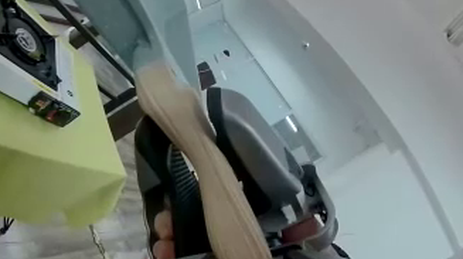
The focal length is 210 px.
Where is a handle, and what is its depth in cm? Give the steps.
Location: (217, 205)
Endpoints: (206, 227), (249, 207)
Apparent size = √((249 - 206)² + (227 - 207)²) = 47 px
True size ≈ 2.3 cm
Depth = focal length × true size / apparent size = 210 × 2.3 / 47 = 10.3 cm
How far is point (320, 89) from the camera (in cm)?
330.3
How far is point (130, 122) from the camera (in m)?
1.493
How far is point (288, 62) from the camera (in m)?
3.448
